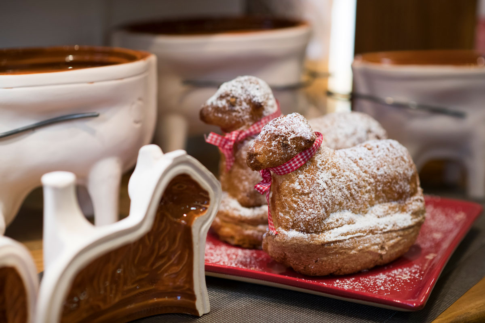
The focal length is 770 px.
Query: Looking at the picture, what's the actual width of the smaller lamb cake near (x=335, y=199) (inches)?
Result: About 7.3in.
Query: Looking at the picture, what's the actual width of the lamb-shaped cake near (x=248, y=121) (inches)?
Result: About 7.9in.
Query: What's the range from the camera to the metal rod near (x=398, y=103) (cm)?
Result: Somewhere near 102.2cm.
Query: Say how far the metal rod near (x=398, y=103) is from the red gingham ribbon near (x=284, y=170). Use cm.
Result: ~32.9cm
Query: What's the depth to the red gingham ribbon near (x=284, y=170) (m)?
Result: About 0.752m from the camera.
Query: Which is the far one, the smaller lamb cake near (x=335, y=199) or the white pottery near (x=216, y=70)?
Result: The white pottery.
